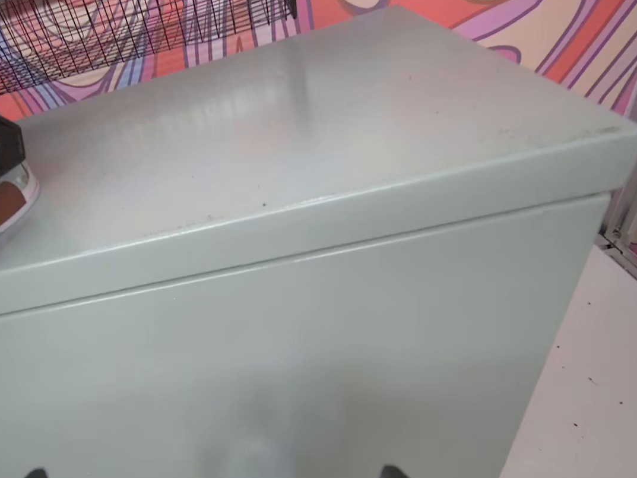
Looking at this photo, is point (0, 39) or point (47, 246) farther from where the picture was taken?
point (0, 39)
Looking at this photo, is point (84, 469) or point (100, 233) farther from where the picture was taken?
point (84, 469)
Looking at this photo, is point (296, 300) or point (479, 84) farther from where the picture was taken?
point (479, 84)
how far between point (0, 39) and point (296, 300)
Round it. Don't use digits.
fifty-one centimetres
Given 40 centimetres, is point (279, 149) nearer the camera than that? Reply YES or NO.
YES
